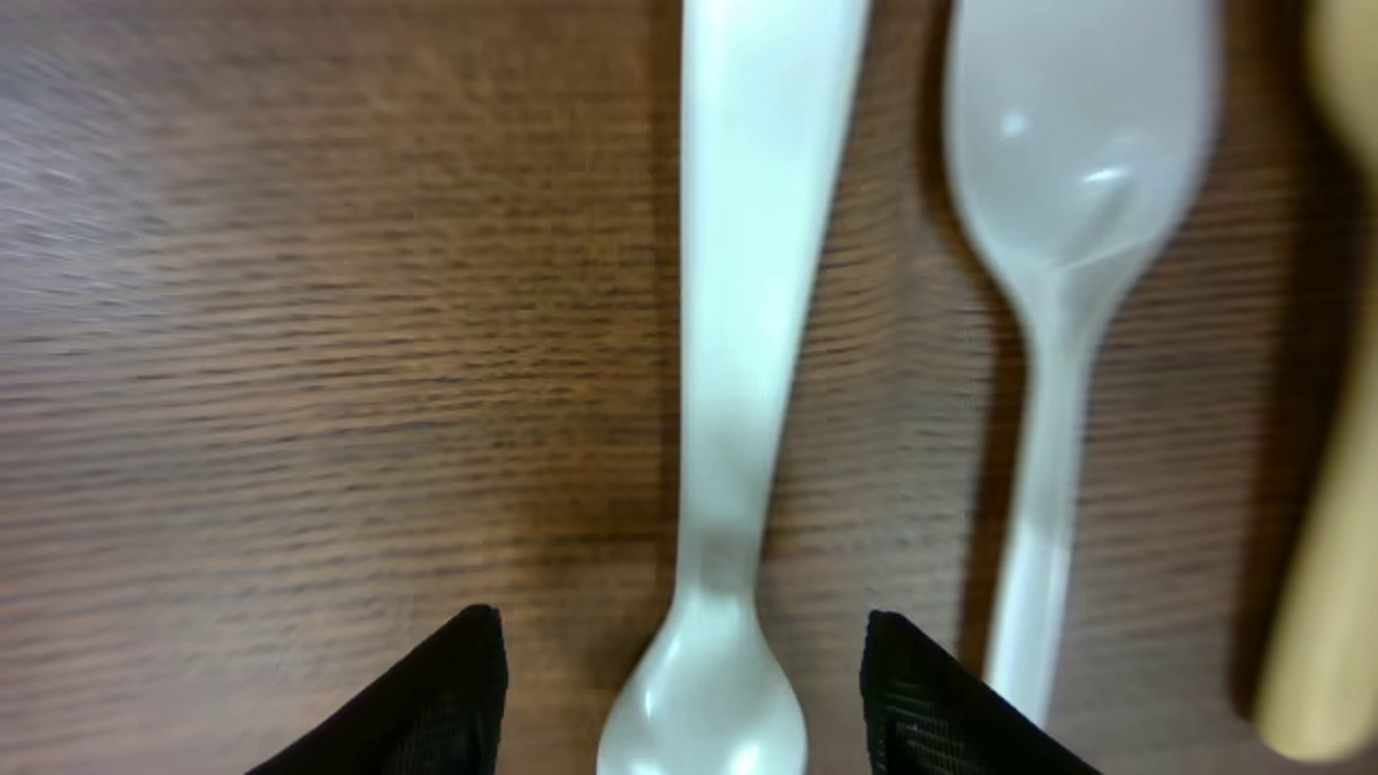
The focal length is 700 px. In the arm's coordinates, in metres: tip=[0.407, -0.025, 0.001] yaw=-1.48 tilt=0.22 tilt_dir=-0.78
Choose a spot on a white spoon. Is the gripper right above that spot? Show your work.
White spoon: pixel (1079, 121)
Going straight down, the gripper lands at: (666, 583)
Offset right in the picture ≈ 0.054 m
Offset up in the picture ≈ 0.067 m
Picture right, in the arm's axes = (cos(yaw), sin(yaw)) = (cos(-1.48), sin(-1.48)) = (0.091, -0.996)
Picture up, in the arm's axes = (-sin(yaw), cos(yaw)) = (0.996, 0.091)
Move = offset right * picture right + offset up * picture up = 0.054 * (0.091, -0.996) + 0.067 * (0.996, 0.091) = (0.072, -0.048) m
Goal = tip + move = (0.407, -0.025) + (0.072, -0.048) = (0.479, -0.073) m
Length of the move = sqrt(0.072^2 + (-0.048)^2) = 0.087 m
Lined up (within 0.02 m)? 0.087 >= 0.02, so no
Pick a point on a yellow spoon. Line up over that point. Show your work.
Yellow spoon: pixel (1318, 692)
Going straight down, the gripper lands at: (666, 583)
Offset right in the picture ≈ 0.117 m
Offset up in the picture ≈ -0.028 m
Picture right, in the arm's axes = (cos(yaw), sin(yaw)) = (cos(-1.48), sin(-1.48)) = (0.091, -0.996)
Picture up, in the arm's axes = (-sin(yaw), cos(yaw)) = (0.996, 0.091)
Move = offset right * picture right + offset up * picture up = 0.117 * (0.091, -0.996) + (-0.028) * (0.996, 0.091) = (-0.017, -0.119) m
Goal = tip + move = (0.407, -0.025) + (-0.017, -0.119) = (0.390, -0.144) m
Length of the move = sqrt((-0.017)^2 + (-0.119)^2) = 0.120 m
Lined up to begin with (within 0.02 m)? 0.120 >= 0.02, so no
